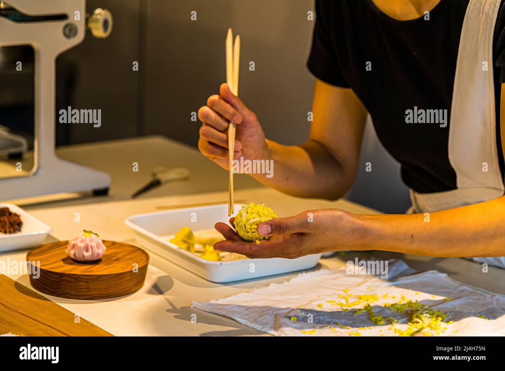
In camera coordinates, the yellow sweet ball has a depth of 117 cm.
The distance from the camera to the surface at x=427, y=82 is 133 cm.
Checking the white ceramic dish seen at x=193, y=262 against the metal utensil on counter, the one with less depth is the white ceramic dish.
